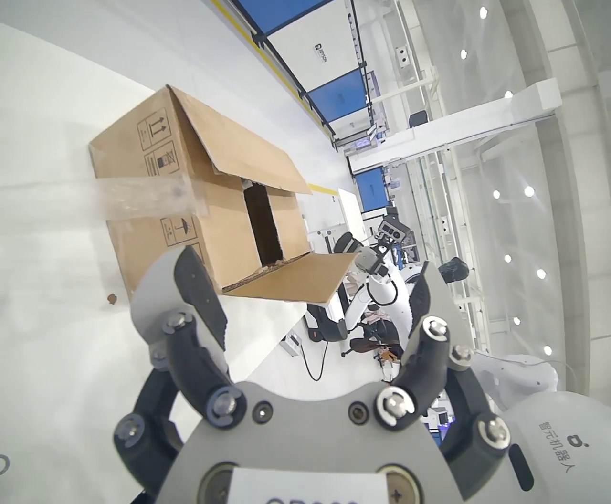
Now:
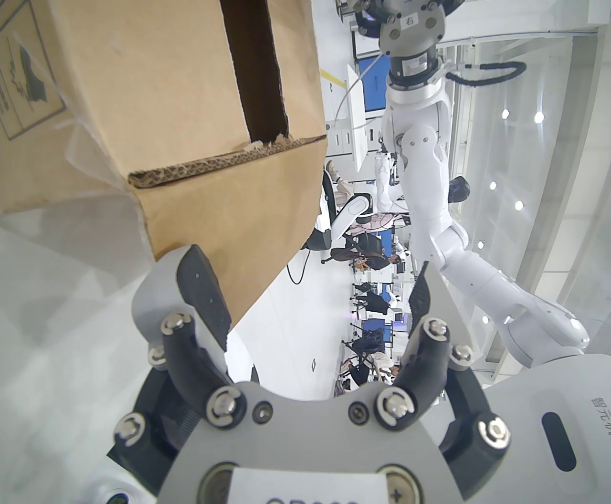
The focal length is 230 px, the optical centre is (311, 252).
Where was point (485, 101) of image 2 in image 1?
[474, 188]
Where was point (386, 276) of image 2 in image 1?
hidden
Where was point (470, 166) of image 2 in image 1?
[477, 244]
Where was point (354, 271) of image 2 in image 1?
[381, 365]
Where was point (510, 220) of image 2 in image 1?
[539, 289]
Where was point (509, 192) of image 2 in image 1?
[527, 262]
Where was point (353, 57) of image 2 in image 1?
[349, 174]
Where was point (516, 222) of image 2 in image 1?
[544, 291]
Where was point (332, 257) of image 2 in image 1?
[352, 348]
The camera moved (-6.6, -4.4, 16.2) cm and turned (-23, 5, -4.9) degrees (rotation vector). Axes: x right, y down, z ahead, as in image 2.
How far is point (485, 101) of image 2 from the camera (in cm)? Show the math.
Same point in image 1: (474, 188)
Lens distortion: too large to triangulate
Depth by eye ~ 555.2 cm
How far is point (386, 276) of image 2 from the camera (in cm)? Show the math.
Same point in image 1: hidden, so can't triangulate
Depth by eye ~ 612.5 cm
